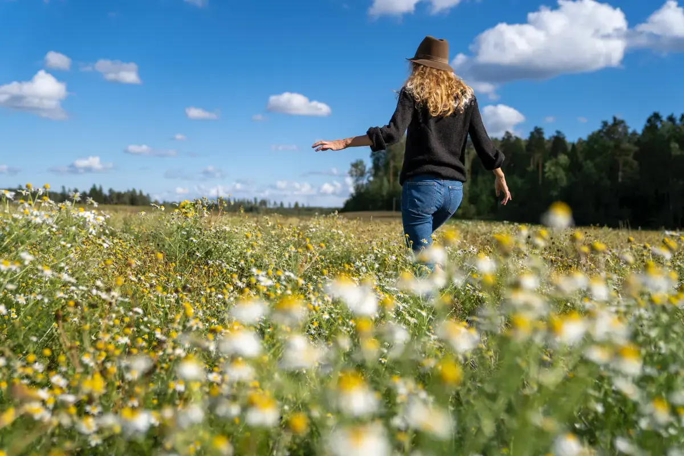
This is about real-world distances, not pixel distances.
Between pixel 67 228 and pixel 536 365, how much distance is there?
12.3ft

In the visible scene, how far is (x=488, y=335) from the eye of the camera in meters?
3.08

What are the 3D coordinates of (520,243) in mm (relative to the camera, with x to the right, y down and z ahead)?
(1061, 93, 3037)

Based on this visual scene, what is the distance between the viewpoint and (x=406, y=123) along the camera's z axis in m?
4.38

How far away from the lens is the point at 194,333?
122 inches

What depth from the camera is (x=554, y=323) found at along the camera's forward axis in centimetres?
208

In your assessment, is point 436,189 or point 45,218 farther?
point 436,189

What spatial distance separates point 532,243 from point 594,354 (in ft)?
11.6

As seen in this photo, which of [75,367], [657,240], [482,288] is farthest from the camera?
[657,240]

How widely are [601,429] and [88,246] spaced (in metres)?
4.78

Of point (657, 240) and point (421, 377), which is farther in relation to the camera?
point (657, 240)

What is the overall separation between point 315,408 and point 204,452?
47 centimetres

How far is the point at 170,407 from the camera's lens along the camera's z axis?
2213 mm

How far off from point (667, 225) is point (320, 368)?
36.9 metres

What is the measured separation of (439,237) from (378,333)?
3215mm

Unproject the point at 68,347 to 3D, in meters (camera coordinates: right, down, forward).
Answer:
(-1.27, 0.56, 2.38)

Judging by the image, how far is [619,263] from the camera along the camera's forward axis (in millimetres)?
5488

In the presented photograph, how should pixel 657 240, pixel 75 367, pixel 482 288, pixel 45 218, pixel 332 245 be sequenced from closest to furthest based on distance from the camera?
pixel 75 367 < pixel 45 218 < pixel 482 288 < pixel 332 245 < pixel 657 240

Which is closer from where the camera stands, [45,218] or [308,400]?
[308,400]

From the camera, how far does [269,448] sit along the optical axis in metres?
2.14

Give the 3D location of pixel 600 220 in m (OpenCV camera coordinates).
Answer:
(18.82, -0.52, 37.25)

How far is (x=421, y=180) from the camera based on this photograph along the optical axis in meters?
4.54

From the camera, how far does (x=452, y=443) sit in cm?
203
